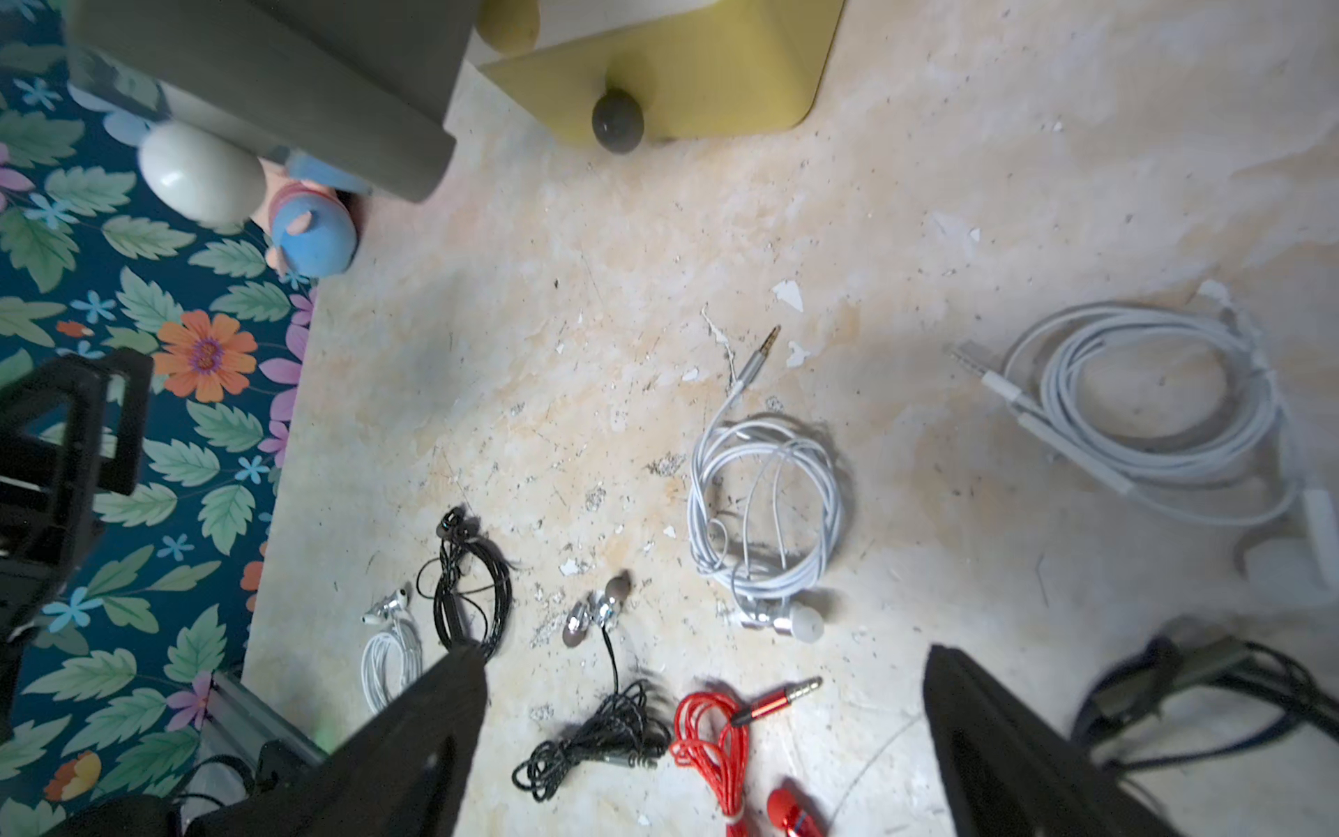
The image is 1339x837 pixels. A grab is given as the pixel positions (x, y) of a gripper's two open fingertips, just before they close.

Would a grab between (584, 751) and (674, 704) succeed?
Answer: No

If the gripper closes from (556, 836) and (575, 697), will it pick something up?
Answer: Yes

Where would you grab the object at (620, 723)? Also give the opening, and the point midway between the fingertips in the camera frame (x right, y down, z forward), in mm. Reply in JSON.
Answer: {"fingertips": [[581, 696], [600, 784]], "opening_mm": 37, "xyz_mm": [-51, 157, 238]}

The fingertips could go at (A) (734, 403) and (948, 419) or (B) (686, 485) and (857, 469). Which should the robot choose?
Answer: B

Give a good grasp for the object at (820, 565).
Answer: [[682, 475], [872, 490]]

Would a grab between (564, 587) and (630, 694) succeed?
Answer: No

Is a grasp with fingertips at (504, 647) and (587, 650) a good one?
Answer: No

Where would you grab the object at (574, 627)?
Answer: [[562, 611], [640, 614]]

